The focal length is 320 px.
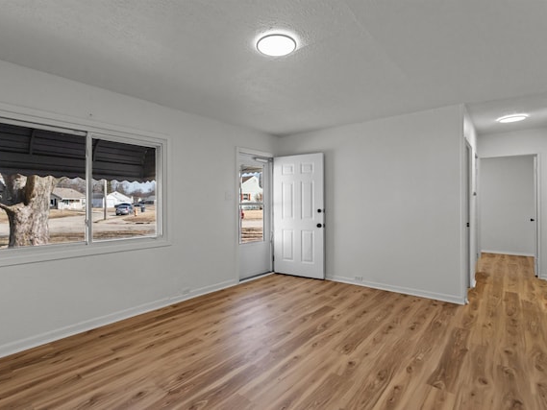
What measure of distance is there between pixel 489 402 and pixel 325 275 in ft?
10.3

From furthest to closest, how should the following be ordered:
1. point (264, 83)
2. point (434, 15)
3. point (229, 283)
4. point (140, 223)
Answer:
1. point (229, 283)
2. point (140, 223)
3. point (264, 83)
4. point (434, 15)

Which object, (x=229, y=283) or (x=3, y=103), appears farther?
(x=229, y=283)

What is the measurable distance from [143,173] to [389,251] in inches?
135

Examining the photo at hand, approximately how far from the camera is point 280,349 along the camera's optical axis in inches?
107

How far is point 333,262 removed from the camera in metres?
5.06

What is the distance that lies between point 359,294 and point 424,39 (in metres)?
3.10

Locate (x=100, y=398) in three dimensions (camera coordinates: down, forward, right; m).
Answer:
(1.26, 2.02, -1.12)

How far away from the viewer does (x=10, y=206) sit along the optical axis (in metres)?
2.72

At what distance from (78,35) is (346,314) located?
3541mm

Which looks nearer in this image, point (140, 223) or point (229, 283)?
point (140, 223)

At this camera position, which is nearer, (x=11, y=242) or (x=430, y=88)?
(x=11, y=242)

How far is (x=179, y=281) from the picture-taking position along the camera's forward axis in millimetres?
3980

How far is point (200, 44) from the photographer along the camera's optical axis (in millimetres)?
2374

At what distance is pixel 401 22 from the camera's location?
7.07 feet

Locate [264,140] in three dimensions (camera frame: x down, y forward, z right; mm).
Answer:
(-1091, 5373, -150)

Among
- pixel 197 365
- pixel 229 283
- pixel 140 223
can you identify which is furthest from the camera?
pixel 229 283

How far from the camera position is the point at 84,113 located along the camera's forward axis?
122 inches

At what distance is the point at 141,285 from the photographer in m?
3.58

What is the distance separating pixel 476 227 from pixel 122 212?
5.89 meters

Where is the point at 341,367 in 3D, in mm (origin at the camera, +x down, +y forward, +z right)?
(1239, 2442, 519)

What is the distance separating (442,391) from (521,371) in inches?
29.4

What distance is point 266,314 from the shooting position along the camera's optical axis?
3.54 meters
